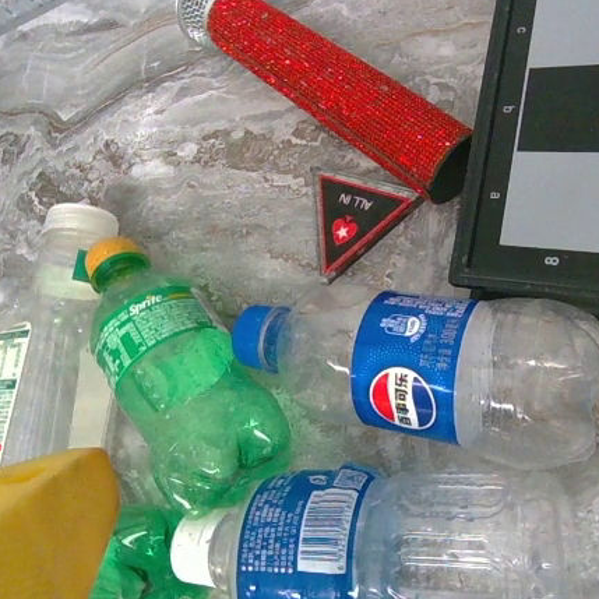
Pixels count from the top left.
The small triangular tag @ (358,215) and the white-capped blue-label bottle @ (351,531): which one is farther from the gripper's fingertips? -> small triangular tag
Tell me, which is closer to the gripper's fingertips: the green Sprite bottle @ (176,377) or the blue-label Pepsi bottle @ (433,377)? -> blue-label Pepsi bottle
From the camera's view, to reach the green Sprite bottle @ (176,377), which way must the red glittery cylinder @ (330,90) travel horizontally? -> left
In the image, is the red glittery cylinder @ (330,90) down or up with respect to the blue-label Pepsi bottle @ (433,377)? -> up
